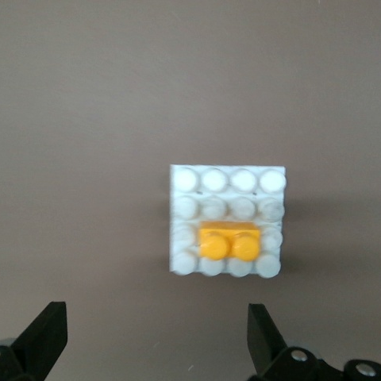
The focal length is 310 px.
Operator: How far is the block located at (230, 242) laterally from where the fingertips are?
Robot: In the left-right direction, the block located at (230, 242) is displaced from the claw by 6.4 cm right.
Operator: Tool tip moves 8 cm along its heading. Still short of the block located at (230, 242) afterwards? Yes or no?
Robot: Yes.
